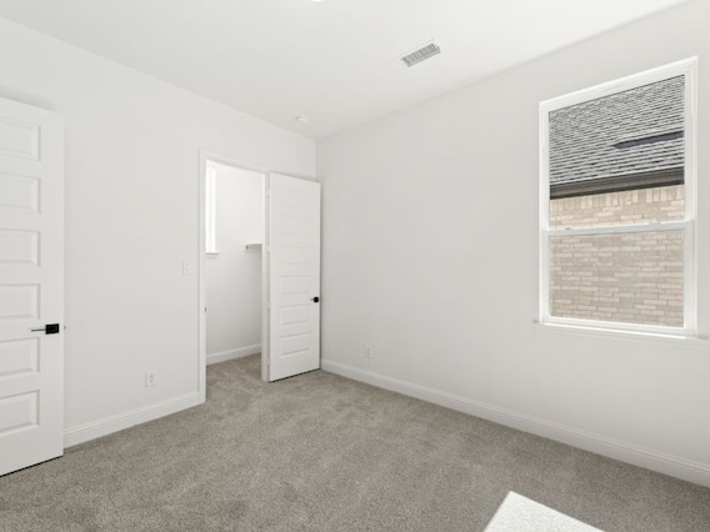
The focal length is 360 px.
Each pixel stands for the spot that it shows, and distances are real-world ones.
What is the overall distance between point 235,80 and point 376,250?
2068mm

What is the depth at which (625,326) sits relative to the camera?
8.02 ft

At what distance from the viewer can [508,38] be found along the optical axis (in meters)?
2.53

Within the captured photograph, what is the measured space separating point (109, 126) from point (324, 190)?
2.26m

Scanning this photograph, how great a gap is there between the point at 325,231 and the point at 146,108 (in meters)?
2.18

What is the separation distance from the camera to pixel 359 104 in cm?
356

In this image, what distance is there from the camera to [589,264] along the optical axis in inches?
103

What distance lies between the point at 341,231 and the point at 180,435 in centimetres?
256

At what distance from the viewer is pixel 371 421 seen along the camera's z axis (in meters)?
3.01

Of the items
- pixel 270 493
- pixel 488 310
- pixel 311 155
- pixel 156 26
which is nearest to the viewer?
pixel 270 493

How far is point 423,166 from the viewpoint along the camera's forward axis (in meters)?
3.49

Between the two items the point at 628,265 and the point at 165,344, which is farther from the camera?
the point at 165,344

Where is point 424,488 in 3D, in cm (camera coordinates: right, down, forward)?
(41, 131, 211)

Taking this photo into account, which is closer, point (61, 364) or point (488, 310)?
point (61, 364)

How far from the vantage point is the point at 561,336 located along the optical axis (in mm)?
2661

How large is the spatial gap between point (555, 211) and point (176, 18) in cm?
300

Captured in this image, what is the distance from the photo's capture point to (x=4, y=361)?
224 cm

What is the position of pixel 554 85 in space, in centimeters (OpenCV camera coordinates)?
(150, -136, 272)

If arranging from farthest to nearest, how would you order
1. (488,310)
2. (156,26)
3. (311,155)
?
(311,155), (488,310), (156,26)

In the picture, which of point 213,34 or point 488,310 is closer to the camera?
point 213,34

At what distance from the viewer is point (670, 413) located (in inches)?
88.1

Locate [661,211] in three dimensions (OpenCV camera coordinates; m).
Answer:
(2.00, -0.35, 2.35)

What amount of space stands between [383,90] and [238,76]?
1266mm
